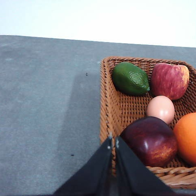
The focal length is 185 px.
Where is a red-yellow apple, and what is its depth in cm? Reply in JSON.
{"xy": [169, 81], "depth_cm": 33.4}
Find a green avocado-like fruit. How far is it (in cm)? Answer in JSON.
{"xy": [130, 78], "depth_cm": 34.9}
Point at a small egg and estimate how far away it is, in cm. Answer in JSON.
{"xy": [160, 109], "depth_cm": 28.4}
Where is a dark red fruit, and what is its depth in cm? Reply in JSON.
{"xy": [150, 140], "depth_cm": 19.9}
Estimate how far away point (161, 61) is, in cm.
41.4
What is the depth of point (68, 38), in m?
0.69
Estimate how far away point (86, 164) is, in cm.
8.9
